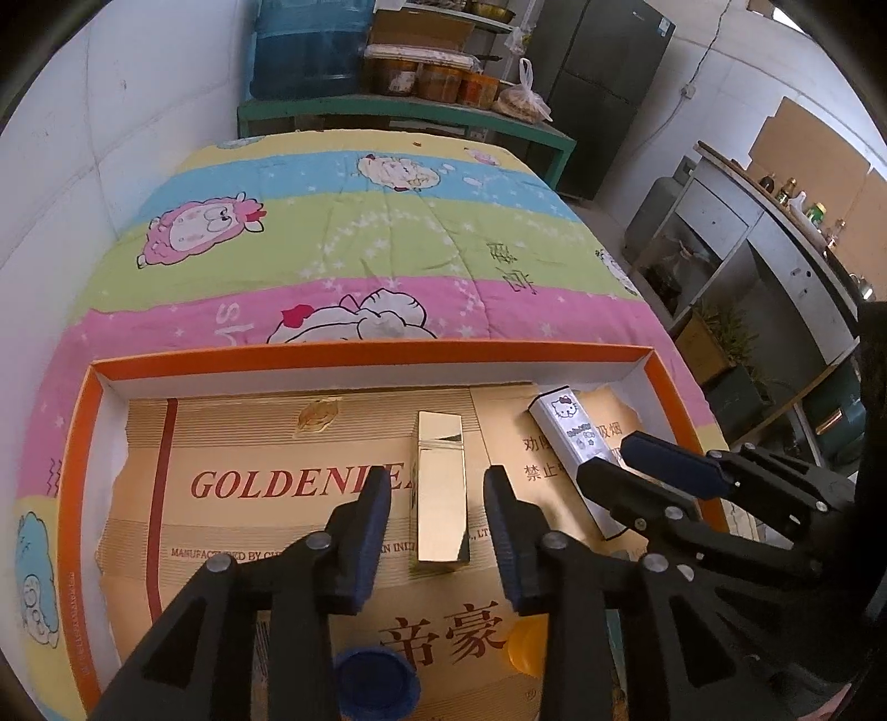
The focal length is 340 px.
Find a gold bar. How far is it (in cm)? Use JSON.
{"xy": [441, 493], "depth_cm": 11.5}
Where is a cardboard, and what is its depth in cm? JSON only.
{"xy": [266, 443], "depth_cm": 12.8}
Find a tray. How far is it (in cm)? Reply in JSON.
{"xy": [355, 354], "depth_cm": 13.2}
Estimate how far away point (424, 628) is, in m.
0.100
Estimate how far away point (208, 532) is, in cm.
10.1
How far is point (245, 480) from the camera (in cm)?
11.7
